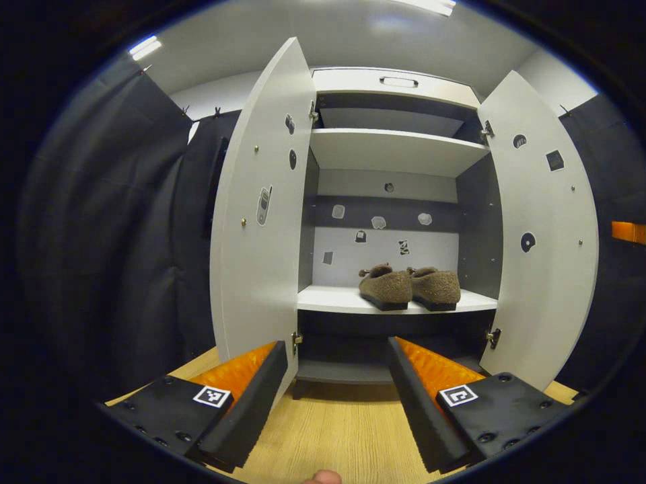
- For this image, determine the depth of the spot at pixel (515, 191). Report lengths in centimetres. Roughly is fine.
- From the lens, the spot at pixel (515, 191) is about 34 centimetres away.
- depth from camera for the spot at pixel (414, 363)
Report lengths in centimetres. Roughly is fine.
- Relative to the camera, the spot at pixel (414, 363) sits at a depth of 10 centimetres.
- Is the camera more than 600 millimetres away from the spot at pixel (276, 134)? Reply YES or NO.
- NO
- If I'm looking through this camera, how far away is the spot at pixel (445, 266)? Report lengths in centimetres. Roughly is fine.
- The distance between the lens and the spot at pixel (445, 266) is 66 centimetres.
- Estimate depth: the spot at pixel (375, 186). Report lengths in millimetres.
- The camera sees the spot at pixel (375, 186) at a depth of 698 millimetres.
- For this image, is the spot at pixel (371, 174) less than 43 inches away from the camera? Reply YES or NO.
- YES
